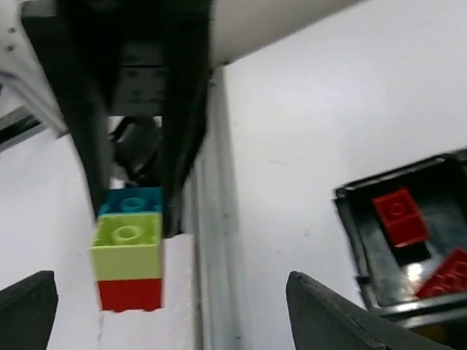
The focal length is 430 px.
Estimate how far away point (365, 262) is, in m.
0.38
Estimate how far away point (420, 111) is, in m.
0.52
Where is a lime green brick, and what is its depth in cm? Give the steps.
Location: (126, 249)
Edges: (91, 248), (160, 246)
Size in the image = sqrt((160 - 91)^2 + (248 - 246)^2) = 69 px
Physical size: about 3.2 cm
Depth = focal length * physical size / size in the image = 430 * 3.2 / 69 = 19.9 cm
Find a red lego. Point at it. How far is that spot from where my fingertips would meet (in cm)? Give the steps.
Where the fingertips would meet: pixel (170, 280), depth: about 14.9 cm
Red lego: pixel (398, 211), depth: about 42.6 cm
Forward = object depth - fingertip depth = 42.6 - 14.9 = 27.7 cm
Right of the fingertips: about 21.8 cm
Down from the fingertips: about -3.3 cm
Total distance = sqrt(forward^2 + right^2 + down^2) = sqrt(27.7^2 + 21.8^2 + (-3.3)^2) = 35.4 cm
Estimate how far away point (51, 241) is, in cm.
74.5
